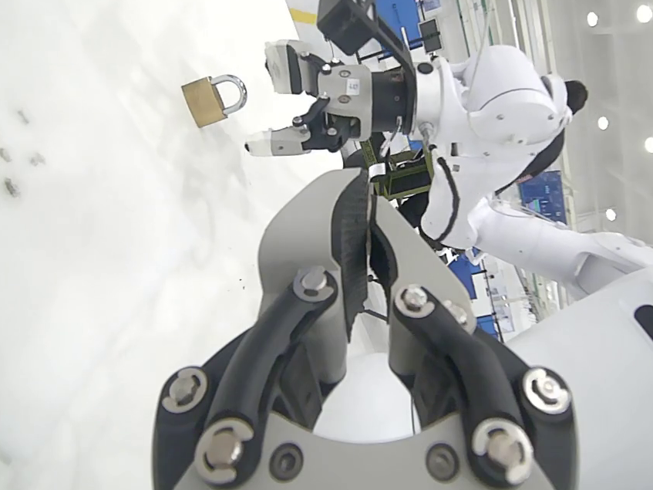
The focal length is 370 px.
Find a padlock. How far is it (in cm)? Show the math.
Position in the image: (207, 99)
Opposite edges: (210, 76), (224, 119)
Size in the image = √((224 − 210)² + (119 − 76)²) = 45 px
Physical size ≈ 4.3 cm
Depth = focal length × physical size ÷ size in the image = 370 × 4.3 ÷ 45 = 35.4 cm
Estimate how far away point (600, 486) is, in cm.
30.3
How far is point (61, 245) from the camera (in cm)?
21.6
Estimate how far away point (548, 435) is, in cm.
6.4
